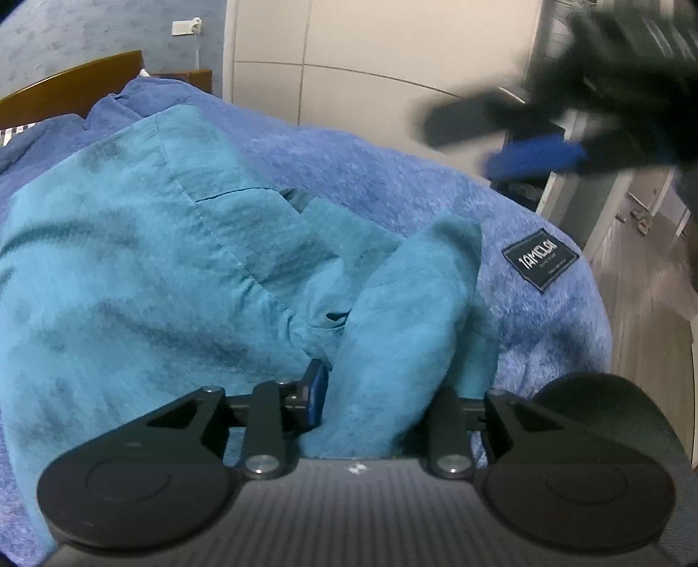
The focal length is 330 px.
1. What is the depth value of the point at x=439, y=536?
4.1cm
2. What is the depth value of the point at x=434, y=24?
79.3cm
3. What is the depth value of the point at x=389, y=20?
87.3cm
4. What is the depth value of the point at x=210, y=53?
140.9cm
